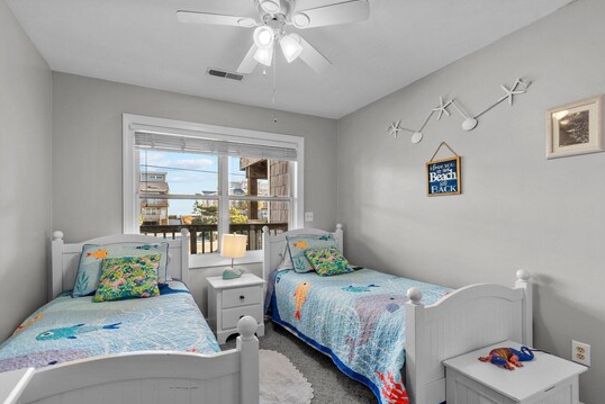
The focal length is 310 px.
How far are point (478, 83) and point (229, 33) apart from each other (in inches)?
74.1

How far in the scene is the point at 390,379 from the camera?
1.70m

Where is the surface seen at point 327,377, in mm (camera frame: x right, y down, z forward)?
(181, 1292, 2245)

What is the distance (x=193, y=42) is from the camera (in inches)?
88.7

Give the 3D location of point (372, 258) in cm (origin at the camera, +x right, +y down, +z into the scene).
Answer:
(77, 63, 346)

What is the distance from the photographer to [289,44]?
182cm

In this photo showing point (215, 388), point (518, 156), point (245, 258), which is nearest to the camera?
point (215, 388)

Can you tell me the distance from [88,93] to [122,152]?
56 centimetres

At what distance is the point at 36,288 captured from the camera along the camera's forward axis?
7.15 ft

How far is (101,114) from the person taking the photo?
2.76 meters

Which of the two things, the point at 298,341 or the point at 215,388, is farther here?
the point at 298,341

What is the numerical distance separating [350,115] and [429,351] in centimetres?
287

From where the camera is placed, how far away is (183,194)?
3.22m

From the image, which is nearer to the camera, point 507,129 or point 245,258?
point 507,129

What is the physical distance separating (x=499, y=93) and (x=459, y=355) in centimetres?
182

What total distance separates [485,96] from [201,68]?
88.2 inches

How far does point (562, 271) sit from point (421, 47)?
179 centimetres

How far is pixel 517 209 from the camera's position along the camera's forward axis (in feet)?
7.31

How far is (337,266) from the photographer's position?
309cm

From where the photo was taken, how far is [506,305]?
78.9 inches

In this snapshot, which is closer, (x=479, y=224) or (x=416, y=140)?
(x=479, y=224)

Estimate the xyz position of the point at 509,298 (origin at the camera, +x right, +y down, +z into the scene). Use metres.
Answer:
(1.30, 0.61, 2.01)

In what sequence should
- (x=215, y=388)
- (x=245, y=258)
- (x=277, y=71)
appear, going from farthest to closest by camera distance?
1. (x=245, y=258)
2. (x=277, y=71)
3. (x=215, y=388)
